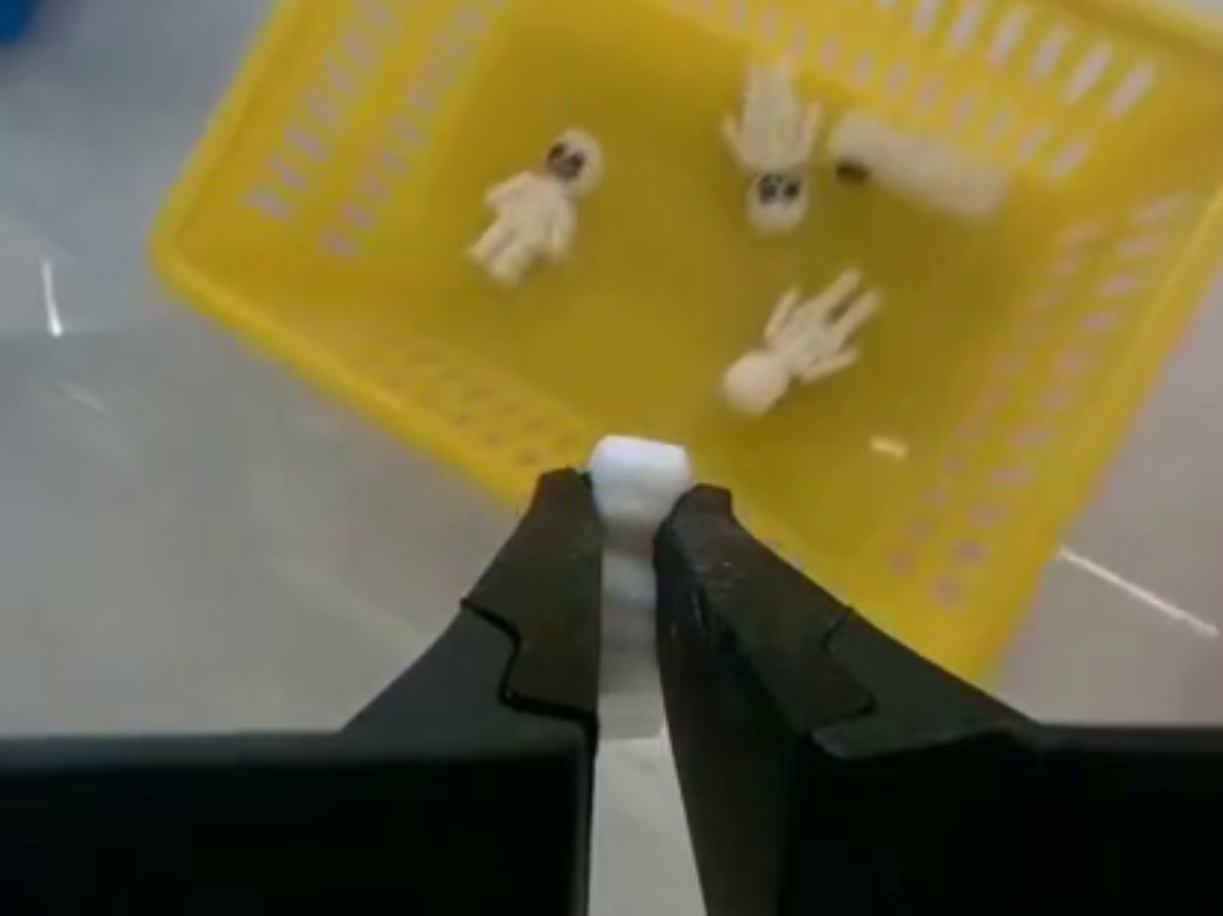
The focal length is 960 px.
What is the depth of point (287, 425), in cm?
22.2
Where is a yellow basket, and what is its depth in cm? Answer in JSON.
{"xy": [361, 298], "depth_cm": 21.0}
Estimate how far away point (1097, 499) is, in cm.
18.7
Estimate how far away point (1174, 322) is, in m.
0.137
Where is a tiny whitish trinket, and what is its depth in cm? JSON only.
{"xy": [638, 469], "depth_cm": 10.4}
